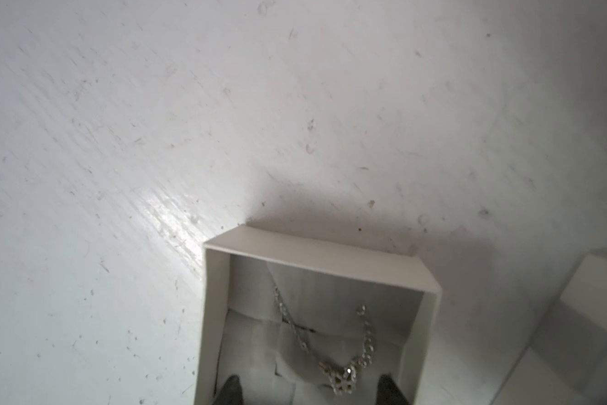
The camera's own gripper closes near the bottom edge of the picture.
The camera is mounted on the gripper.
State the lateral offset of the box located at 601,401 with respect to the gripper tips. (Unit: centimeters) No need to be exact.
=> It comes to 9 centimeters right.
